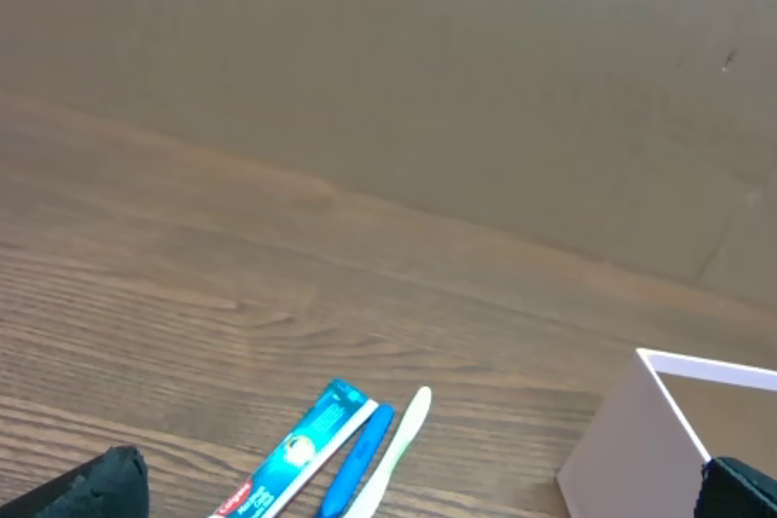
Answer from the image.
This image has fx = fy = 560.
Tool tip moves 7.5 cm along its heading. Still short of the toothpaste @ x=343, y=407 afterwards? yes
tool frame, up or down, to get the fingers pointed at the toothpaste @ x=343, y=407 down
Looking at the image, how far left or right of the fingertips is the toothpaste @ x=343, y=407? left: 2 in
